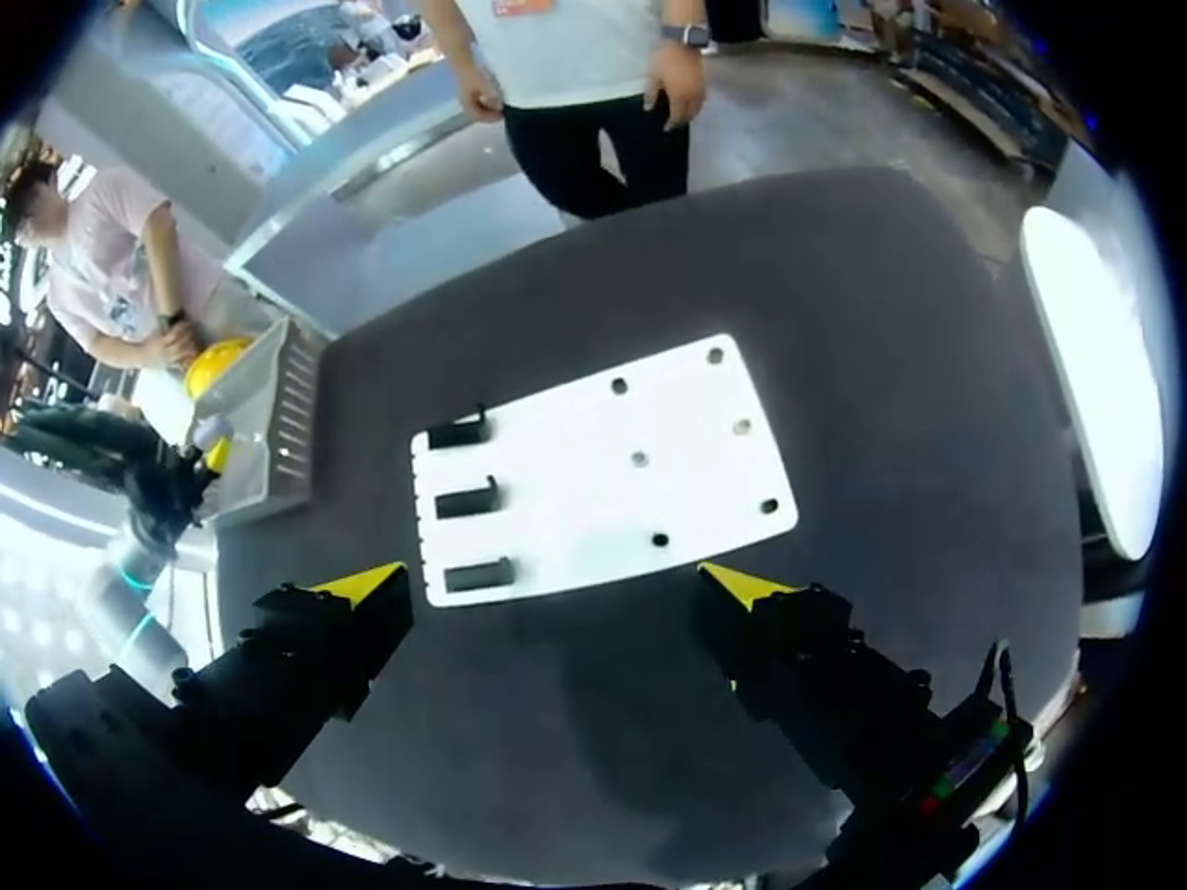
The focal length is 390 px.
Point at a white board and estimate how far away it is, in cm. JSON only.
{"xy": [612, 466], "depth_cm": 28.8}
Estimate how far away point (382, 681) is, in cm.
29.3
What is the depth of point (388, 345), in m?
0.411
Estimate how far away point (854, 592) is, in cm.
20.9
